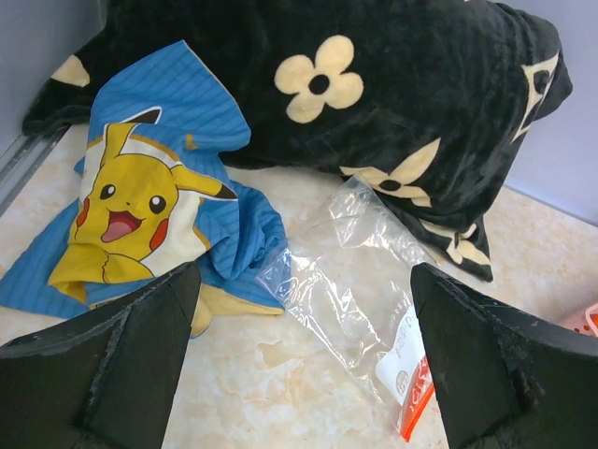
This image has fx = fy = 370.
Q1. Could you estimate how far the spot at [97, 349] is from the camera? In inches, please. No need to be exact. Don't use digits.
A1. Three inches.

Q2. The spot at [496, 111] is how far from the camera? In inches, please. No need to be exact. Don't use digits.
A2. Nineteen inches.

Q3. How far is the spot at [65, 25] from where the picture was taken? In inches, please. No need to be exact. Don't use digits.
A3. Nineteen inches.

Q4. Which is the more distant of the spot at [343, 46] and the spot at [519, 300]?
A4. The spot at [519, 300].

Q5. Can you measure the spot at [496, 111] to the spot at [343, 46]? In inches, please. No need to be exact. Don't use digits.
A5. Nine inches.

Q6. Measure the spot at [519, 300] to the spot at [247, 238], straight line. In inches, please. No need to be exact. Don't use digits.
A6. Nineteen inches.

